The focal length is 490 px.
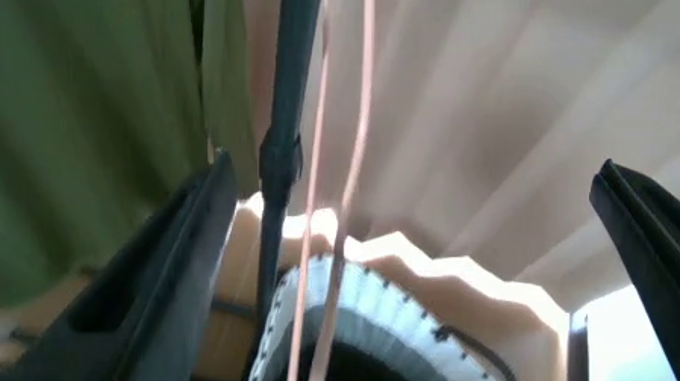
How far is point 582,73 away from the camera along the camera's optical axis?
61.2 centimetres

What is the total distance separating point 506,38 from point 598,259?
0.635 meters

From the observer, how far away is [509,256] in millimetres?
1110

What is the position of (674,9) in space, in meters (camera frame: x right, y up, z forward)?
(0.363, 0.197, 0.504)

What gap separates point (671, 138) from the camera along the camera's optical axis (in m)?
0.682

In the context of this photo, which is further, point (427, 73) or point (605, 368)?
point (605, 368)

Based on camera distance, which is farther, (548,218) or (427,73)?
(548,218)

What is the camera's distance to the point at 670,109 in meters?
0.639

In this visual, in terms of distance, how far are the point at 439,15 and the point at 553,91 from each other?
20.5cm

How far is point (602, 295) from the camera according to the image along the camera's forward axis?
41.29 inches

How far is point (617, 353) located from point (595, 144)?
0.529 meters

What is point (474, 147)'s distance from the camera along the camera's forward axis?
31.49 inches

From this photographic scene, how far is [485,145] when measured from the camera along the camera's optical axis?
2.595 feet

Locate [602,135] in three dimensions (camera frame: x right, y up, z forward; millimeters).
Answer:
(400, 84, 717)

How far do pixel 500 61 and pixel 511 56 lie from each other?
15 mm

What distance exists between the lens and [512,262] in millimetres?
1129

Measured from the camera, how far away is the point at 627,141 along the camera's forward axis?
714mm

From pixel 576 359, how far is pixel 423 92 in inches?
32.32

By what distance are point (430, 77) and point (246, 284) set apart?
0.626 meters

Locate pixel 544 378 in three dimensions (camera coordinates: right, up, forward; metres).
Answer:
(0.494, -0.455, 1.136)

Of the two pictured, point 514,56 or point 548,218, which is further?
point 548,218
